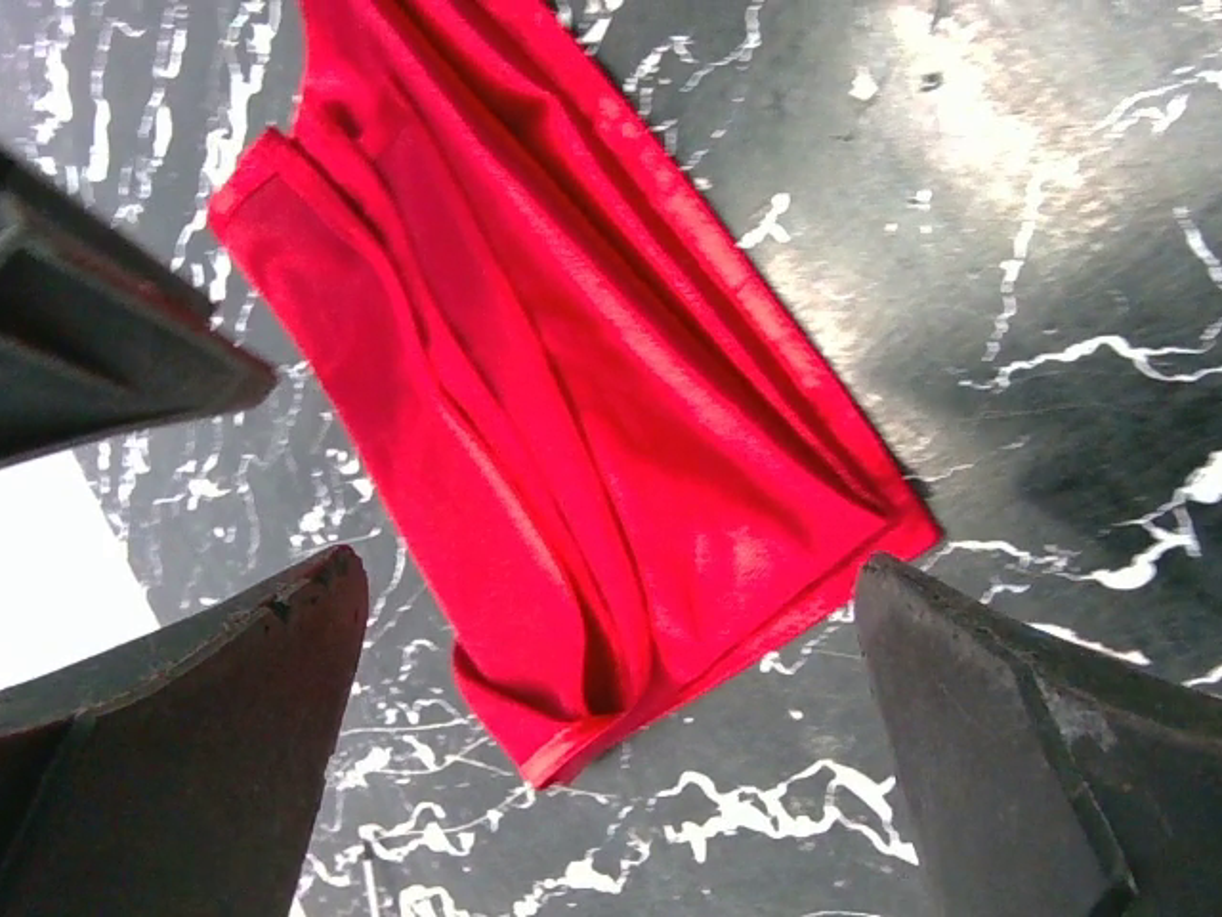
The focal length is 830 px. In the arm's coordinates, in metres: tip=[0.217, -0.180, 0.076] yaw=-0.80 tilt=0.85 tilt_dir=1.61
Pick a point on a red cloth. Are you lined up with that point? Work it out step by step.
Red cloth: at (629, 463)
Going straight down, the gripper lands at: (762, 484)
Offset right in the picture ≈ -0.044 m
Offset up in the picture ≈ -0.006 m, ignoring height (the point only appears above the landing spot because of the viewpoint)
Picture right, in the arm's axes = (cos(yaw), sin(yaw)) = (cos(-0.80), sin(-0.80)) = (0.697, -0.717)
Picture up, in the arm's axes = (-sin(yaw), cos(yaw)) = (0.717, 0.697)
Move = offset right × picture right + offset up × picture up = -0.044 × (0.697, -0.717) + (-0.006) × (0.717, 0.697) = (-0.035, 0.027) m
Goal = tip + move = (0.217, -0.180) + (-0.035, 0.027) = (0.182, -0.153) m
Length of the move = √((-0.035)² + 0.027²) = 0.044 m
Lined up (within 0.02 m)? 0.044 ≥ 0.02, so no
